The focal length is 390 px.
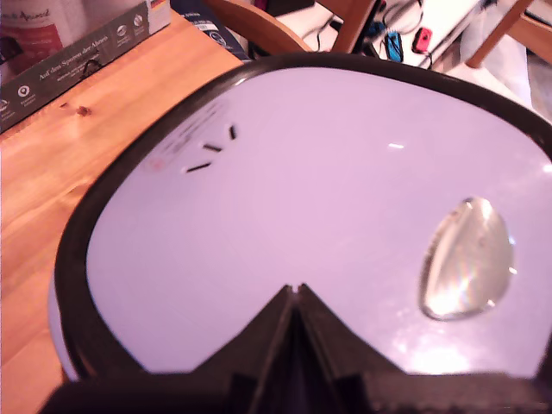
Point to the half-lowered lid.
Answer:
(328,199)

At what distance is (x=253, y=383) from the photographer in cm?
7.1

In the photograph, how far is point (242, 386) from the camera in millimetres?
63

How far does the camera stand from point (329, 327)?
9.9 cm

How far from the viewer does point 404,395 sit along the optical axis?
2.09 inches

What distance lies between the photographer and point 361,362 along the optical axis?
81 mm

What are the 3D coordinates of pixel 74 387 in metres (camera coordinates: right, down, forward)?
(-0.030, 0.026, 0.057)

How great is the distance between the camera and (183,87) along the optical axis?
515 millimetres

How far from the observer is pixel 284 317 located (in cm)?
10.6

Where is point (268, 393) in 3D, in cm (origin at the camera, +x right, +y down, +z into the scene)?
(-0.2, 4.0, 8.3)

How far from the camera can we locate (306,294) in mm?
121
